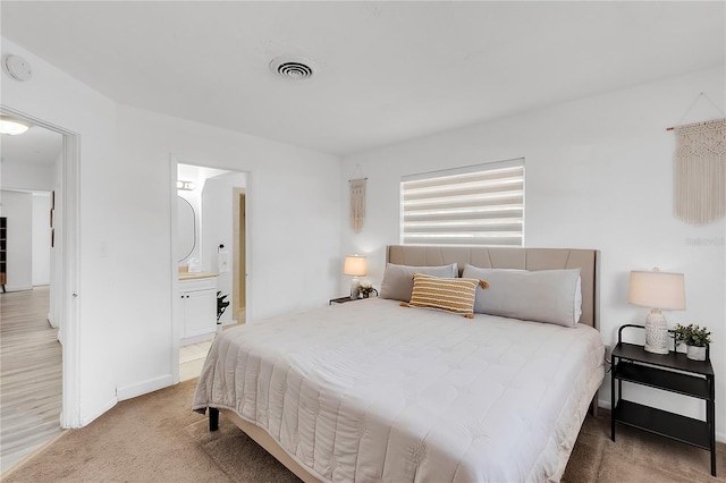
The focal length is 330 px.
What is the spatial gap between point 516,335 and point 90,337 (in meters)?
3.14

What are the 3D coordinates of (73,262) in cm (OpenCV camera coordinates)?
(-214, 16, 246)

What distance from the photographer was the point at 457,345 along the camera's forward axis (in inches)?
79.5

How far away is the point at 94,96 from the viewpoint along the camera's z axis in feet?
8.38

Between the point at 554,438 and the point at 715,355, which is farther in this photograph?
the point at 715,355

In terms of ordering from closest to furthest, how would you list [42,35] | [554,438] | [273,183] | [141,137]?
1. [554,438]
2. [42,35]
3. [141,137]
4. [273,183]

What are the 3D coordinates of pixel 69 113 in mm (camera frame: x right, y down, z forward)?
(-2064, -898, 2336)

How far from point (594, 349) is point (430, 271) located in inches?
57.1

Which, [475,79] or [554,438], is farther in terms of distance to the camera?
[475,79]

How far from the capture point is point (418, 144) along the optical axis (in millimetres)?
3881

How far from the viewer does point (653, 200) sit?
247cm

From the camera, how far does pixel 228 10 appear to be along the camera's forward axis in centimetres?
166

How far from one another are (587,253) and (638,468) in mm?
1462

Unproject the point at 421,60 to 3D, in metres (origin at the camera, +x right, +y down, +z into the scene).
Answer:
(0.38, -1.17, 2.15)

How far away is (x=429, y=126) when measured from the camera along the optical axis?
3445 mm

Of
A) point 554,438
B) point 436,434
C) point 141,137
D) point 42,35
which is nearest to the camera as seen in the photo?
point 436,434

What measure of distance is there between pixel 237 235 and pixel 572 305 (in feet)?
14.2

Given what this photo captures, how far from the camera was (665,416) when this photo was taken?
2279mm

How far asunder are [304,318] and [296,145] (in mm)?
2380

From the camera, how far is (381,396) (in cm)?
139

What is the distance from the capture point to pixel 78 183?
2445 mm

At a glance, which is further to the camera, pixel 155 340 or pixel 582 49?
pixel 155 340

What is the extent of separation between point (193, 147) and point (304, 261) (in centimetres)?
183
